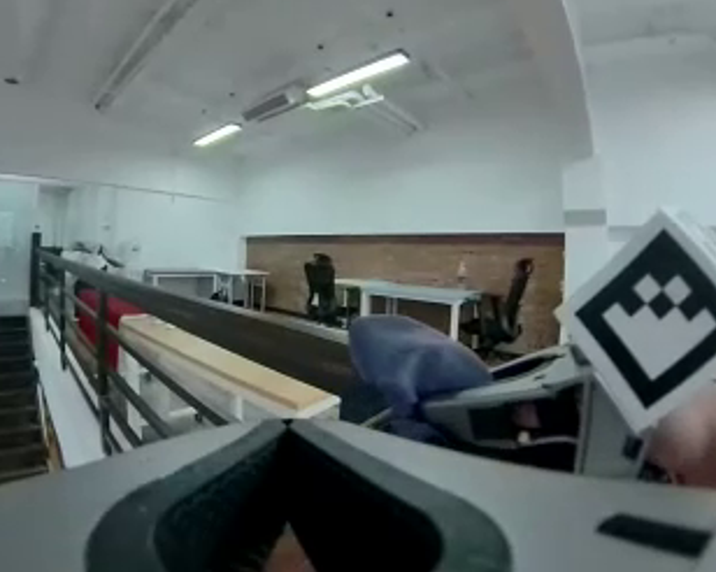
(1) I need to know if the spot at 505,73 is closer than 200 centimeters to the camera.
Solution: No
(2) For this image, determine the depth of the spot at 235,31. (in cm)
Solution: 293.7 centimeters
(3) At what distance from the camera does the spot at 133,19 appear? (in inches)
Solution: 102.3 inches
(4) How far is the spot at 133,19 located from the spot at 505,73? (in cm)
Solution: 420.5 centimeters
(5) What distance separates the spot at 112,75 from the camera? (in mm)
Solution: 3320 millimeters
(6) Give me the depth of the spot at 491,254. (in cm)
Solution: 406.4 centimeters
